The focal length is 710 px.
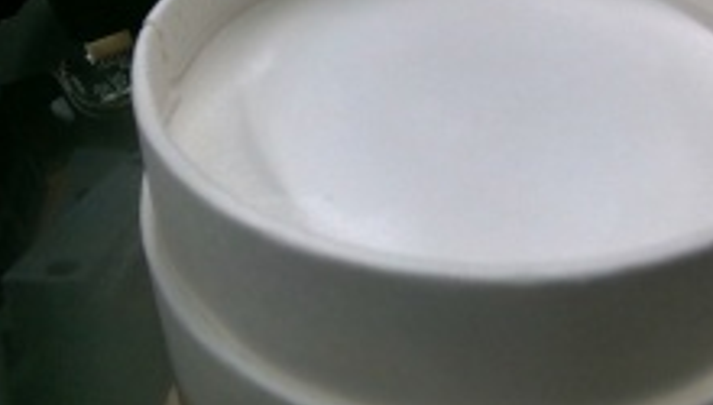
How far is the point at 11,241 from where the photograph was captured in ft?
0.38

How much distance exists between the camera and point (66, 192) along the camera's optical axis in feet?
0.42

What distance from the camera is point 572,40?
0.06m

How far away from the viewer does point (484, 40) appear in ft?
0.21

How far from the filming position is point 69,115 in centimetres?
13.3

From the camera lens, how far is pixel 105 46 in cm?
13.4

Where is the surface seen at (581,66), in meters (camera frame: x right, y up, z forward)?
(0.020, 0.012, 0.062)

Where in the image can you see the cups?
(490, 102)

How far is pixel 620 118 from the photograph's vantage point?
0.189 feet

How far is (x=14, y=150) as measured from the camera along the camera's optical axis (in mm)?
125
